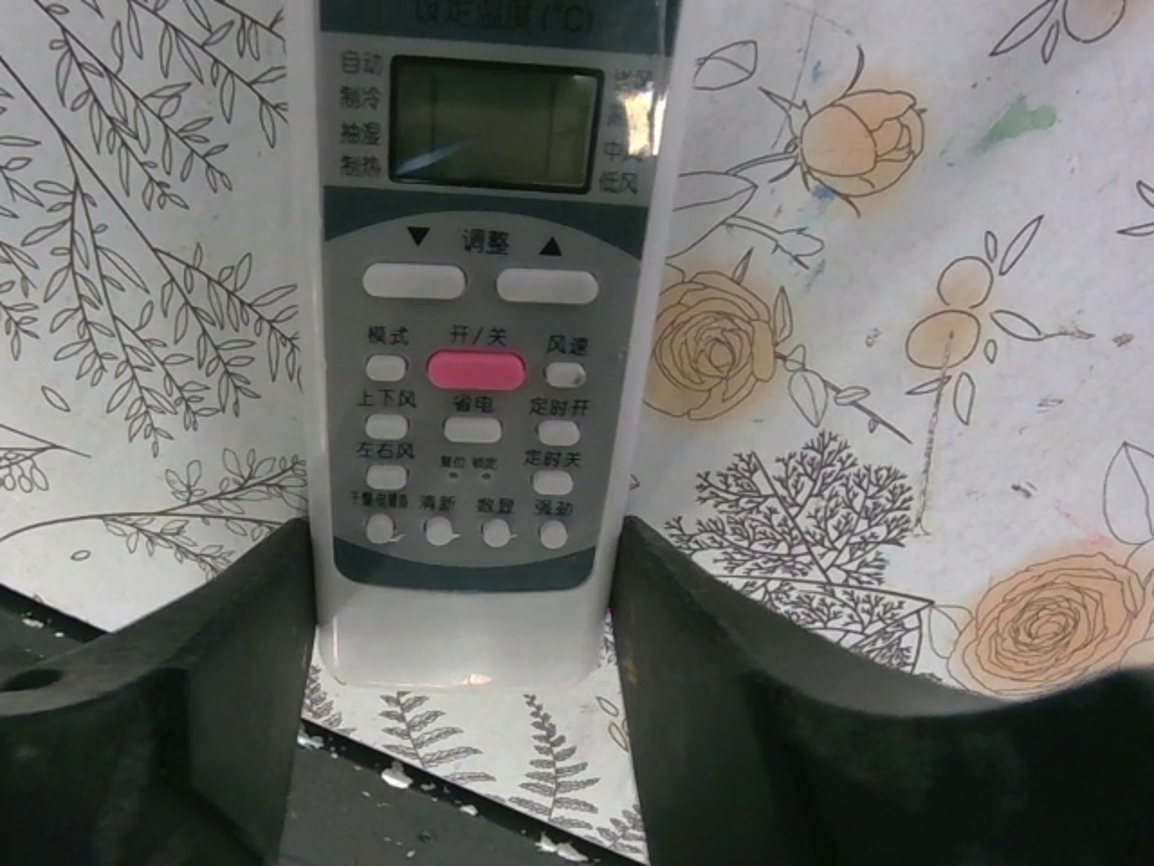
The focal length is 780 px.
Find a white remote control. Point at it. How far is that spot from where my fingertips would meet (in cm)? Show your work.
Where the fingertips would meet: at (464, 538), depth ≈ 14.9 cm
White remote control: at (485, 136), depth ≈ 10.1 cm
Forward = object depth − fingertip depth = 10.1 − 14.9 = -4.8 cm
Right of the fingertips ≈ 0.3 cm
Down from the fingertips ≈ -5.8 cm
Total distance = √(forward² + right² + down²) = √((-4.8)² + 0.3² + (-5.8)²) = 7.5 cm
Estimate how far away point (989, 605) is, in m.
0.162
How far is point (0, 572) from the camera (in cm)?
15.3
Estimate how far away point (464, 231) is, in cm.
10.6
